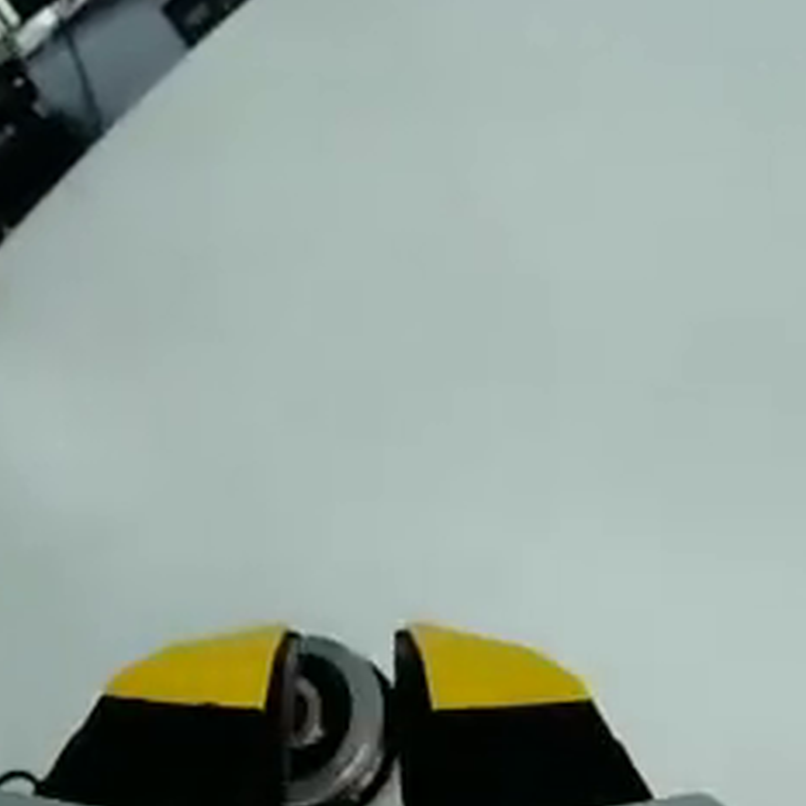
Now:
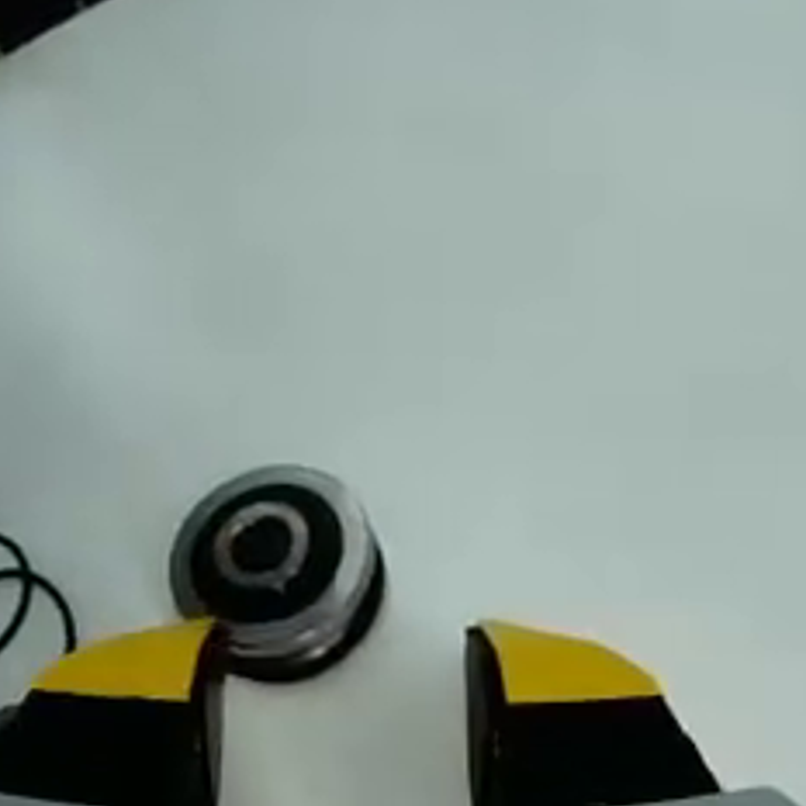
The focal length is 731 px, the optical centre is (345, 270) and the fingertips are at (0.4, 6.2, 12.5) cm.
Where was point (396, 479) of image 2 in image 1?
[414, 572]
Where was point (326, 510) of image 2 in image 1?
[330, 669]
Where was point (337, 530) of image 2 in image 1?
[344, 688]
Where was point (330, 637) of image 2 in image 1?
[365, 775]
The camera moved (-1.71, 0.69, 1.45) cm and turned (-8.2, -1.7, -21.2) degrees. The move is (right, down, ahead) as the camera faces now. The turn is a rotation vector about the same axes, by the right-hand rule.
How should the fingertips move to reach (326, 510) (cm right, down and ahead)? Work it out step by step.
Match in image 1: (330, 669)
Lens distortion: too large to triangulate
Depth ≈ 13.6 cm
Right of the camera = (x - centre x) · depth / focal length = (326 - 345) · 13.6 / 731 = -0.4 cm
Down from the camera = (y - centre y) · depth / focal length = (510 - 270) · 13.6 / 731 = 4.5 cm
From the fingertips = (right, down, depth) - fingertips = (-0.4, 4.5, 13.6) - (0.4, 6.2, 12.5) = (-0.8, -1.7, 1.1) cm
Would the fingertips close on that exact spot? maybe
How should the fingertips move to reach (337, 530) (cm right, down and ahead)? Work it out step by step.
Match in image 1: (344, 688)
Lens distortion: too large to triangulate
Depth ≈ 13.2 cm
Right of the camera ≈ -0.1 cm
Down from the camera ≈ 4.9 cm
From the fingertips = (right, down, depth) - fingertips = (-0.1, 4.9, 13.2) - (0.4, 6.2, 12.5) = (-0.5, -1.3, 0.7) cm
Would the fingertips close on that exact spot? maybe
